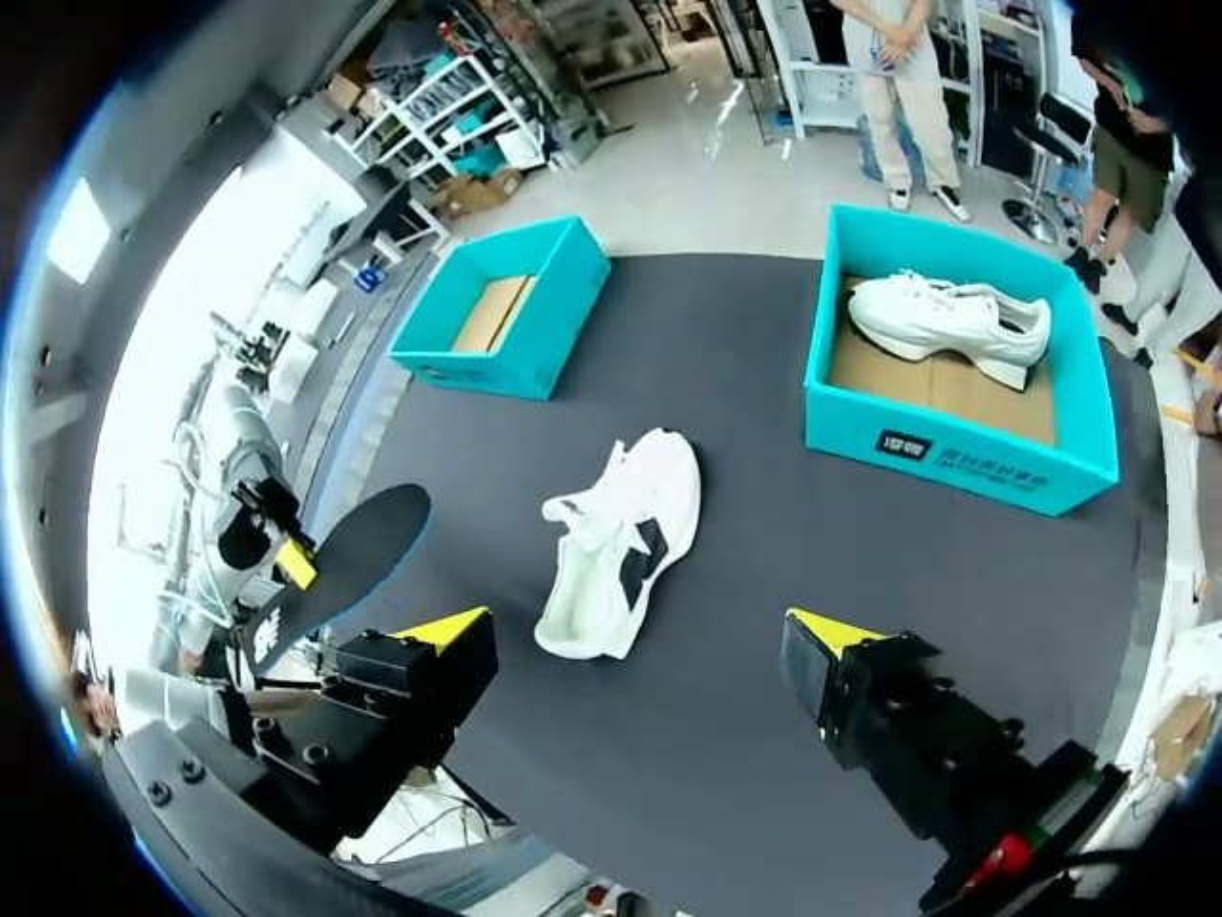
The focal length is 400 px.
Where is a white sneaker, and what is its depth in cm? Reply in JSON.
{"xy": [634, 520], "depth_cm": 42.4}
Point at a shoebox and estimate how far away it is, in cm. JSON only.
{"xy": [493, 323], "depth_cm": 77.2}
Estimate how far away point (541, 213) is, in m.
2.39
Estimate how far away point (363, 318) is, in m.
1.23
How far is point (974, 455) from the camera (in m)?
0.29
